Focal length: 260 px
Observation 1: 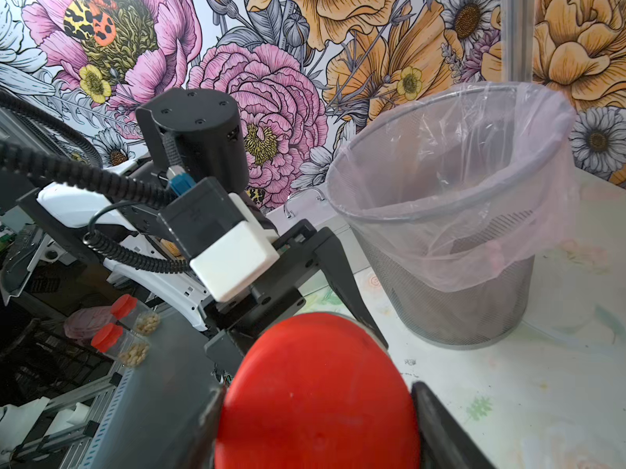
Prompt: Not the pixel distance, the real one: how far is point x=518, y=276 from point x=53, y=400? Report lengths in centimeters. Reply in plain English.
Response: Just about 116.7 centimetres.

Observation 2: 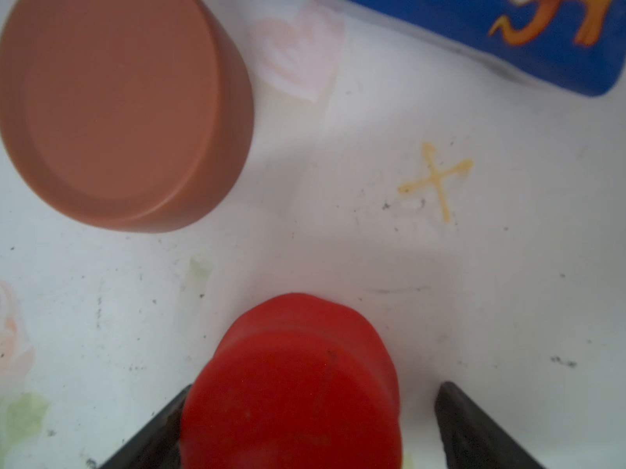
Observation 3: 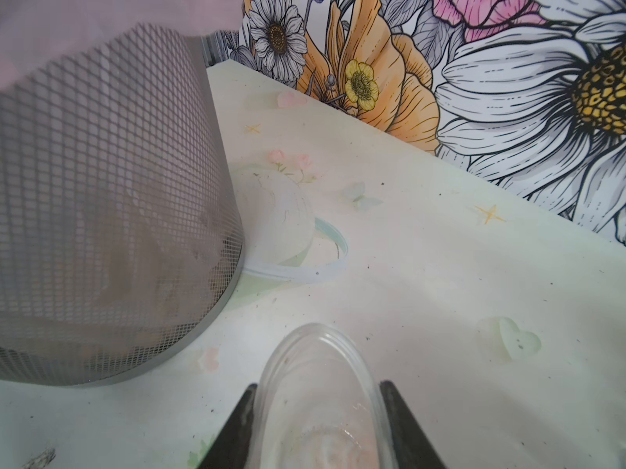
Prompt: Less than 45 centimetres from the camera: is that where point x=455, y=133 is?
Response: Yes.

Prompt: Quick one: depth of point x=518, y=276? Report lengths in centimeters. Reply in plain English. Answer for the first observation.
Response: I'd say 32.6 centimetres.

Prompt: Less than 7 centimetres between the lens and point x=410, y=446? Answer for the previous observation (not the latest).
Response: No.

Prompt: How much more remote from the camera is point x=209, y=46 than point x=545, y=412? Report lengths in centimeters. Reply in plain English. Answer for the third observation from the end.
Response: I'd say 23.2 centimetres.

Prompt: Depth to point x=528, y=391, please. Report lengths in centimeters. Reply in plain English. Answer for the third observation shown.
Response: Estimated at 19.7 centimetres.

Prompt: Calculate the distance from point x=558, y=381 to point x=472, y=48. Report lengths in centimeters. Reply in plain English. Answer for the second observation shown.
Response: Just about 10.8 centimetres.

